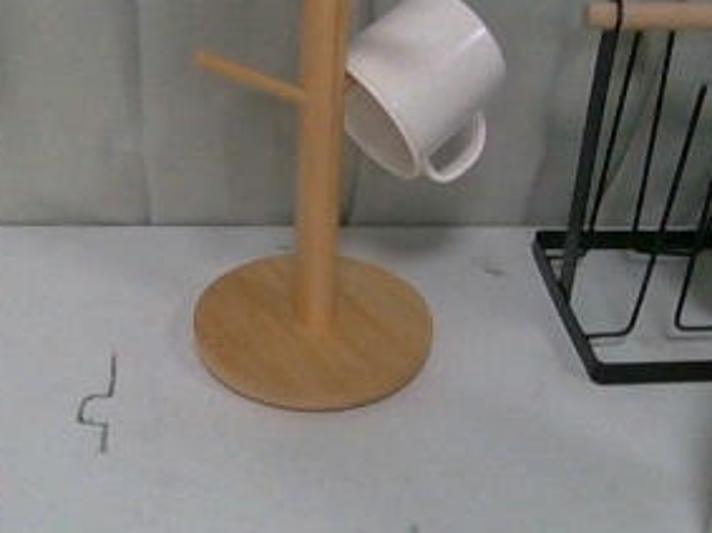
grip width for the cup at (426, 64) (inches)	3
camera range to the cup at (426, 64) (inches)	18
